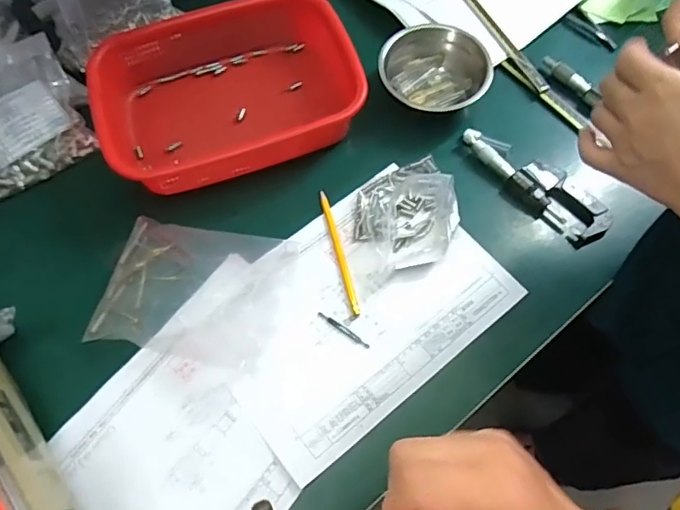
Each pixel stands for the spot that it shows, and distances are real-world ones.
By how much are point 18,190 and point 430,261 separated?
462mm

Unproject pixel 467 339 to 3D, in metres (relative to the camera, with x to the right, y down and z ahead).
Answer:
(0.127, 0.085, 0.536)

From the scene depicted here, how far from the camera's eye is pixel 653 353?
56.7cm

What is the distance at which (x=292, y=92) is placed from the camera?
2.073 ft

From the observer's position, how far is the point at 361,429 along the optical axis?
0.501 meters

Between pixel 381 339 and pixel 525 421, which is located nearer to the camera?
pixel 381 339

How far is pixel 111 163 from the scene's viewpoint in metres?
0.548

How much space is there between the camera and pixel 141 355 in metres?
0.528

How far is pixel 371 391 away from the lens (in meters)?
0.516

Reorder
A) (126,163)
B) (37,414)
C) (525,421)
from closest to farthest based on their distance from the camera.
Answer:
(37,414) → (126,163) → (525,421)

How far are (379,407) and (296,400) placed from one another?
3.15 inches

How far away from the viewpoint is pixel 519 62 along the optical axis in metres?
0.649

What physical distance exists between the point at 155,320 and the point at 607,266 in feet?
1.546

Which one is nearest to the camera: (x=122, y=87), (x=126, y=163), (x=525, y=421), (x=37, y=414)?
(x=37, y=414)

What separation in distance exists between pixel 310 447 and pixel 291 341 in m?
0.102

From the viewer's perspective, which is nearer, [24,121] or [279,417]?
[279,417]

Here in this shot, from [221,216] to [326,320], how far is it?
0.668ft

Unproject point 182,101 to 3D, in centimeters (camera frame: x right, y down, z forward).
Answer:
(-18.8, -18.4, 64.3)

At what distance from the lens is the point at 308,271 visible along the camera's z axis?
562 mm

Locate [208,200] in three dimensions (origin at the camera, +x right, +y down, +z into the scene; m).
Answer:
(-0.158, -0.065, 0.644)

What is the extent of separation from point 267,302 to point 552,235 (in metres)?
0.314

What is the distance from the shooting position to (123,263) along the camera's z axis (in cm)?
56.0

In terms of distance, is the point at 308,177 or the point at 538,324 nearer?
the point at 538,324
